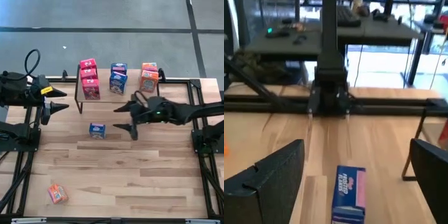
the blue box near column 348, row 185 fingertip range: 0.173 m
